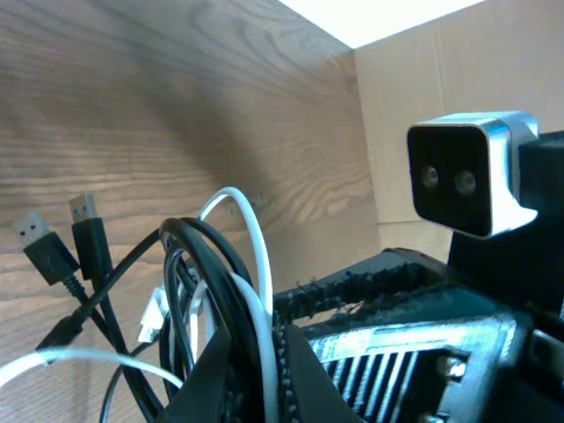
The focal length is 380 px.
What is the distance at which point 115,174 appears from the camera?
0.31 meters

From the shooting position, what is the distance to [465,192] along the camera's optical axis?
0.460 ft

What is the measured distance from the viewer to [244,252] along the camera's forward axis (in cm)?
45.8

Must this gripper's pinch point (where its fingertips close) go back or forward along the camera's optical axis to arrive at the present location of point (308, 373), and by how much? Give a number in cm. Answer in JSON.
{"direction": "back", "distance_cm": 2.5}

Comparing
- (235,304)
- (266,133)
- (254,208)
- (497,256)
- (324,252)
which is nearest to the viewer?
(235,304)

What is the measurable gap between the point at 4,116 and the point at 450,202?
0.898ft

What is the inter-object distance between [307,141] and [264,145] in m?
0.13

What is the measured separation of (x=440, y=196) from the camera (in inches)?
5.99

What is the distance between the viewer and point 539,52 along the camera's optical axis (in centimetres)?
71.1

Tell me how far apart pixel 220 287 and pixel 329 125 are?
2.194 feet

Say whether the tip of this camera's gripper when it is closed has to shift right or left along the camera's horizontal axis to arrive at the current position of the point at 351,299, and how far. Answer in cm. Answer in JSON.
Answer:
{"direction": "right", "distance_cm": 3.3}

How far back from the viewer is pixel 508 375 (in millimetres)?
125

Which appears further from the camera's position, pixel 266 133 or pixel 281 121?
pixel 281 121

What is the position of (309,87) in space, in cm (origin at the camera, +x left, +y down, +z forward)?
(-4.7, -21.5, 66.8)

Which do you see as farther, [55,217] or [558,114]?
[558,114]

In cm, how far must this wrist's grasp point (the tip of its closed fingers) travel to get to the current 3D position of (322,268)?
55.2

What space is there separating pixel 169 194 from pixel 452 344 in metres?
0.30

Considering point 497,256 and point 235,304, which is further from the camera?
point 497,256

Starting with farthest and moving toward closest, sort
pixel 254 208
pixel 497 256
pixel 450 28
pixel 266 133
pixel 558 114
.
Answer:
pixel 450 28
pixel 558 114
pixel 266 133
pixel 254 208
pixel 497 256

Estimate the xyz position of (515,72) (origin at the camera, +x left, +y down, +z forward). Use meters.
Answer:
(-0.434, -0.260, 0.732)

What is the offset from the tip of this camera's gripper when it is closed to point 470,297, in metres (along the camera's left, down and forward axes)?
(-0.071, -0.004, 0.039)

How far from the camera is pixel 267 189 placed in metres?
0.52

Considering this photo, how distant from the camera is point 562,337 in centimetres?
12.3

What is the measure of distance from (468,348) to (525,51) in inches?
31.12

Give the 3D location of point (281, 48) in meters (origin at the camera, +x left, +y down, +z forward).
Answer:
(0.002, -0.252, 0.592)

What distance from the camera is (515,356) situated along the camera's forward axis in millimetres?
124

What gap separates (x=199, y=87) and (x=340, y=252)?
41.1cm
